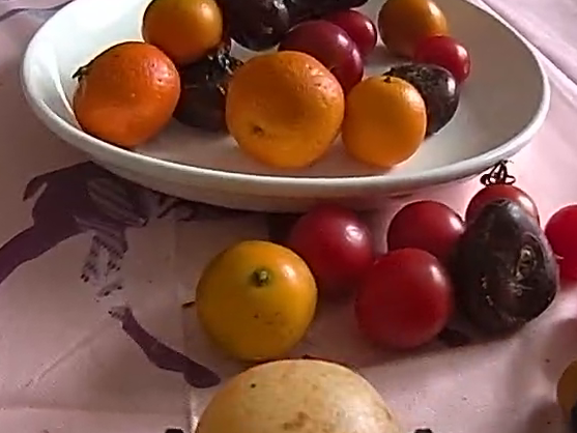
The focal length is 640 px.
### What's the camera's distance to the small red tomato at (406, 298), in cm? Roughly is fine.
From the viewpoint of this photo, the small red tomato at (406, 298) is 19 centimeters away.

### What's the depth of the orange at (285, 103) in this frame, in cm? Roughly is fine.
The orange at (285, 103) appears at a camera distance of 23 centimeters.

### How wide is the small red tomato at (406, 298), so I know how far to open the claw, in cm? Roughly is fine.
The width across the small red tomato at (406, 298) works out to 3 centimeters.

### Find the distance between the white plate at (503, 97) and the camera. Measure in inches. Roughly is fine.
The white plate at (503, 97) appears at a camera distance of 12 inches.

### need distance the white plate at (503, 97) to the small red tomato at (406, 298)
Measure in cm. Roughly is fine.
The estimated distance from the small red tomato at (406, 298) to the white plate at (503, 97) is 16 centimeters.

